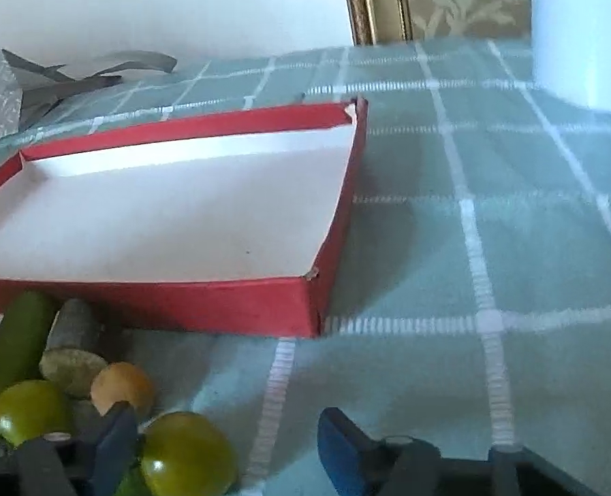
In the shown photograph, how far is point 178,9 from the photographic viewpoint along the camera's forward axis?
29.81 inches

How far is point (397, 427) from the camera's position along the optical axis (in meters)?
0.180

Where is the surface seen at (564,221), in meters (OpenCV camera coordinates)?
(0.150, -0.018, 0.267)

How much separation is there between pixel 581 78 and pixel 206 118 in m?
0.327

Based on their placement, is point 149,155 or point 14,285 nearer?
point 14,285

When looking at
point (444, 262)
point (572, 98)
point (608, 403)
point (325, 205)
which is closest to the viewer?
point (608, 403)

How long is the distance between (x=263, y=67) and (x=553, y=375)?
0.514 meters

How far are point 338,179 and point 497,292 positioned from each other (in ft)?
0.434

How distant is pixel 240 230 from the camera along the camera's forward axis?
29.6cm

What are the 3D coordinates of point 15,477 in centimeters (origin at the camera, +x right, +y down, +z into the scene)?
(-5.0, 4.0, 7.2)

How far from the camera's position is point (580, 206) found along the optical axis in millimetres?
276

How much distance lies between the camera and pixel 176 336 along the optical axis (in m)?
0.234

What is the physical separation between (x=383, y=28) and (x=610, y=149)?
417 mm

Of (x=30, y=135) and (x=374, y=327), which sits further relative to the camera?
(x=30, y=135)

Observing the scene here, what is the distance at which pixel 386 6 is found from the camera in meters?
0.642

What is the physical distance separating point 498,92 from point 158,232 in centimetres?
33.1

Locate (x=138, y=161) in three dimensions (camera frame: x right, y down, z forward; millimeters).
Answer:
(-135, -73, 399)

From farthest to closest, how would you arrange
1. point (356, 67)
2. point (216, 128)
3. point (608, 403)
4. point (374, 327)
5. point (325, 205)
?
point (356, 67) → point (216, 128) → point (325, 205) → point (374, 327) → point (608, 403)

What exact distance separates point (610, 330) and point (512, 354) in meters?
0.052

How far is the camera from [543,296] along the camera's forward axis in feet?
0.731

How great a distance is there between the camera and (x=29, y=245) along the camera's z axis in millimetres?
329

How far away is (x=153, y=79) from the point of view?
0.639m

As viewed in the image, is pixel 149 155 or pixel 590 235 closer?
pixel 590 235
